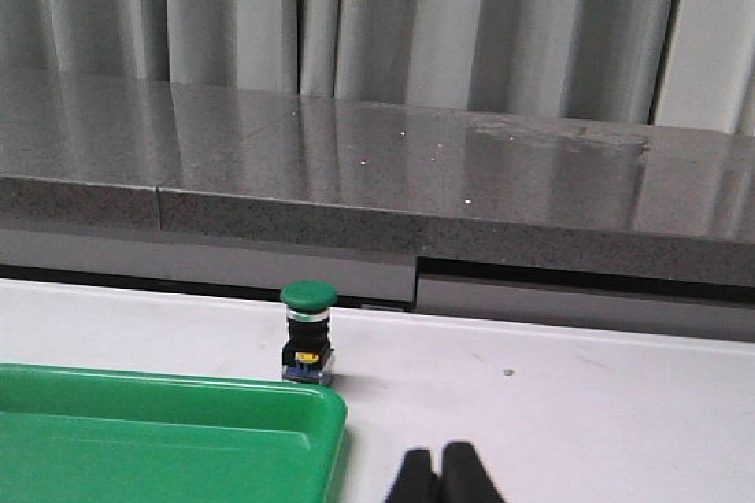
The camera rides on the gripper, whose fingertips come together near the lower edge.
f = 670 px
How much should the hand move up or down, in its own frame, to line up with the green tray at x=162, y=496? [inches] down: 6.4
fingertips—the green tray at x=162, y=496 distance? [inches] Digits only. 12.7
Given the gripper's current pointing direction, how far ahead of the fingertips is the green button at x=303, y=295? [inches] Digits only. 13.5
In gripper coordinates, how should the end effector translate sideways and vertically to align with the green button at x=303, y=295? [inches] left: 3.7, down: 3.2
